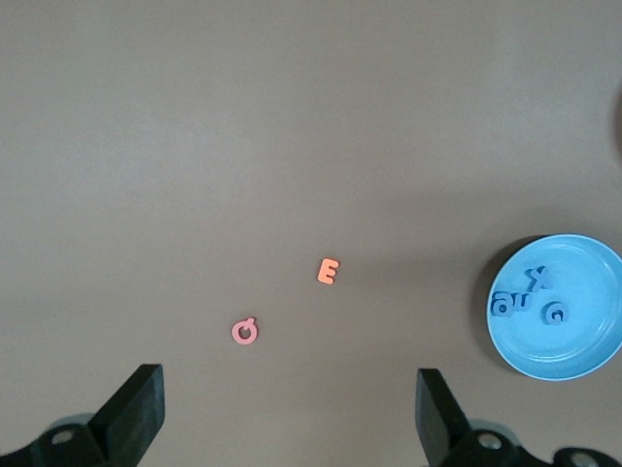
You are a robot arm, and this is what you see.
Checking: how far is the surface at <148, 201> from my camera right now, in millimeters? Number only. 563
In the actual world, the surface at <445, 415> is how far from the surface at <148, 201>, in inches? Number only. 20.4
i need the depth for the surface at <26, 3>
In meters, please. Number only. 0.529
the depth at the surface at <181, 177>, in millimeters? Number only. 559
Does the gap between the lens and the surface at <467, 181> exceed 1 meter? No.
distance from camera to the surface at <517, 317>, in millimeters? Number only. 578
